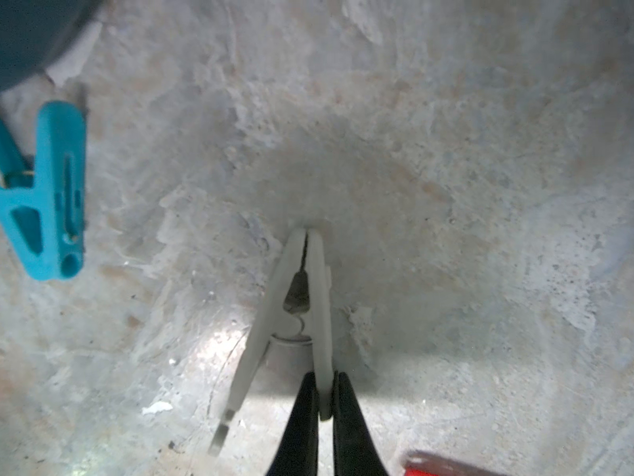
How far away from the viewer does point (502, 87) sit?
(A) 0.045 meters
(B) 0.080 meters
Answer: B
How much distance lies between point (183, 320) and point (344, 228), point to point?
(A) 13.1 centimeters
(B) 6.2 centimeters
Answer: B
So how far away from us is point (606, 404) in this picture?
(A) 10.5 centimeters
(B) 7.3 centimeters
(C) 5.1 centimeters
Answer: A
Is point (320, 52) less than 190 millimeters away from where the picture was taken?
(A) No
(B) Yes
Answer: B
